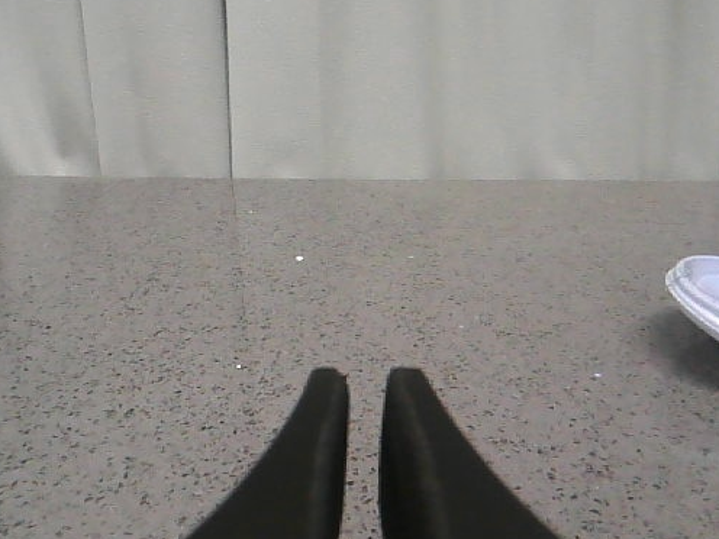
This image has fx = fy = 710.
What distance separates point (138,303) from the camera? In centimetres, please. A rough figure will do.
40 cm

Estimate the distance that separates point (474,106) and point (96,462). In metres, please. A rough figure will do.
0.44 m

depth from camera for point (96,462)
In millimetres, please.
276 mm

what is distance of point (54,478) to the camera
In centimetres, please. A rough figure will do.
27 cm

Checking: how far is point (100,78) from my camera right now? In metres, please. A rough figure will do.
0.60 m

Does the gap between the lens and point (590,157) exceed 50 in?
nope

